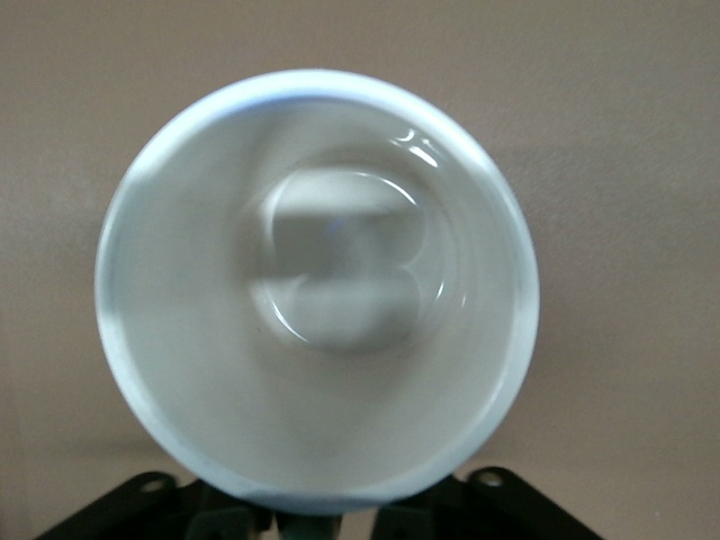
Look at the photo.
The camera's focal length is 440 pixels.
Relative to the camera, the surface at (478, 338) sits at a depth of 0.118 m.
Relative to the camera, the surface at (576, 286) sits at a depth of 0.171 m.
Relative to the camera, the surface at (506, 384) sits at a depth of 0.095 m.
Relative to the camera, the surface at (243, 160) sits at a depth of 0.121 m.
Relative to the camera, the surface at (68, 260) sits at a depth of 0.186 m.
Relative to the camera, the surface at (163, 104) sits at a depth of 0.174 m.
